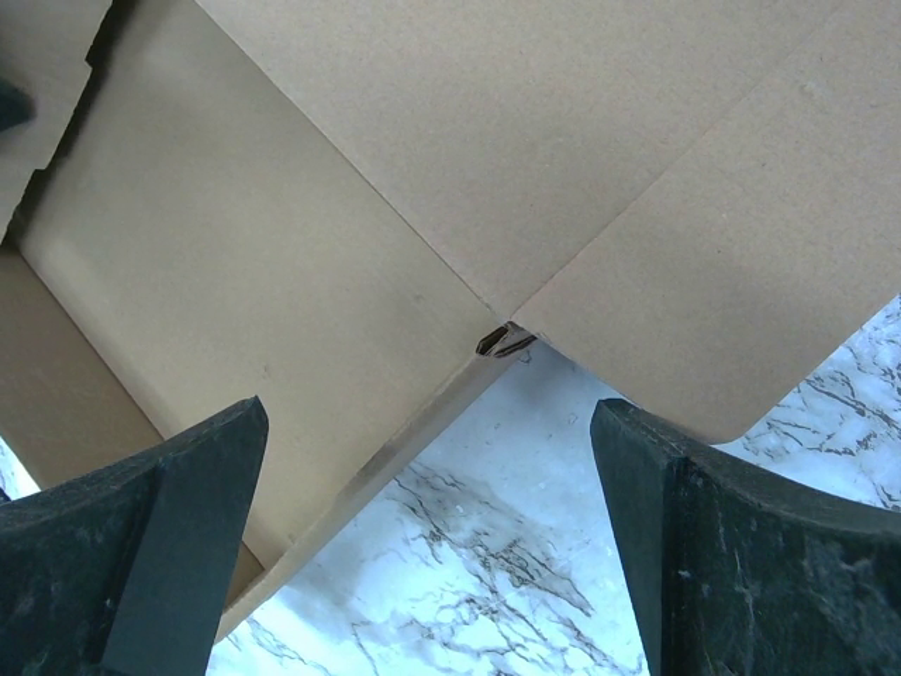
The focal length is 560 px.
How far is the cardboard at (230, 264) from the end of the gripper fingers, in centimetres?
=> ~13.7 centimeters.
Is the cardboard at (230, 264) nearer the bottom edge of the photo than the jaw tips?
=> No.
